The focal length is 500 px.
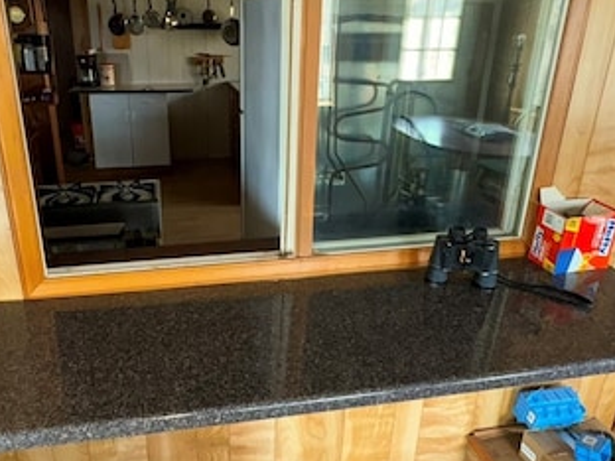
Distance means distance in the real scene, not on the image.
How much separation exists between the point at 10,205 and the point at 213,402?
26.0 inches

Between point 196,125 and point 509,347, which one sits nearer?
point 509,347

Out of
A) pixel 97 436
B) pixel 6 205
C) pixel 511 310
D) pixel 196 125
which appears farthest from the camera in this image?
pixel 196 125

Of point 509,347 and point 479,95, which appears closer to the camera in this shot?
point 509,347

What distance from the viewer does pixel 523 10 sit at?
1451mm

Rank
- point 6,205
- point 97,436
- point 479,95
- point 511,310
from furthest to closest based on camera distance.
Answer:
point 479,95 > point 511,310 > point 6,205 > point 97,436

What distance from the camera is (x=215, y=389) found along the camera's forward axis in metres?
0.98

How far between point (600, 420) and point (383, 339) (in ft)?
4.10

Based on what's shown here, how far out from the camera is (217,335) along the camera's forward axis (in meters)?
1.14

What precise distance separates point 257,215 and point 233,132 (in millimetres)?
3504

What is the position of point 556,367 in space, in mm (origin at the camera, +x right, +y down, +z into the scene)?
(507, 279, 1128)

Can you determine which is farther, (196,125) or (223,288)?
(196,125)

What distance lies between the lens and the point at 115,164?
16.1 ft

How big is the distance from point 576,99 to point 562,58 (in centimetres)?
13

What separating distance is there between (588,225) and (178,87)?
14.7ft

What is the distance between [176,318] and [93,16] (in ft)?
16.3

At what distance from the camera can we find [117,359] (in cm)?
104

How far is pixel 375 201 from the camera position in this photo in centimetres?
167

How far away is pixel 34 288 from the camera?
47.2 inches

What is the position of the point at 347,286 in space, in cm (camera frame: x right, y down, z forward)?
(10, 15, 138)

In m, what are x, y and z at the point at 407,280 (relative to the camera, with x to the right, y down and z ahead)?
(0.26, 0.13, 1.42)

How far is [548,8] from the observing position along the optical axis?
4.52 feet

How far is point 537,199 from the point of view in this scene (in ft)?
5.02
